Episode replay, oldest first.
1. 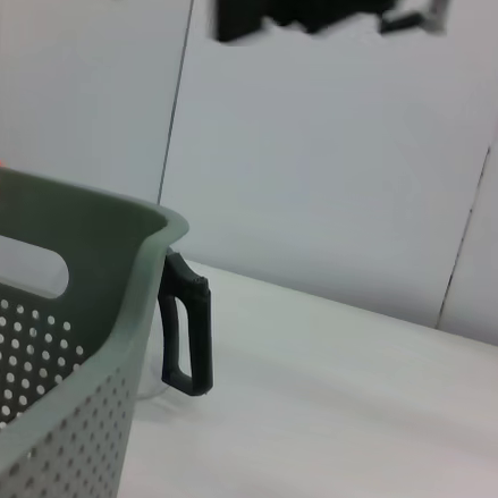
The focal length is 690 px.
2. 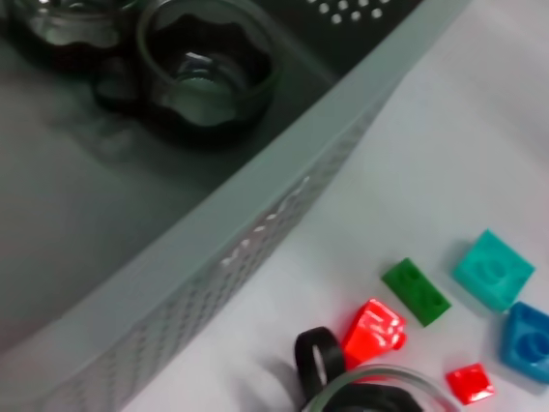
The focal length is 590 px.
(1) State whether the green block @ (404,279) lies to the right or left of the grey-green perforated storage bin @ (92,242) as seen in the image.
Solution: Right.
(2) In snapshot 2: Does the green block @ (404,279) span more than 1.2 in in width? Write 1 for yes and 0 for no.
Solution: 0
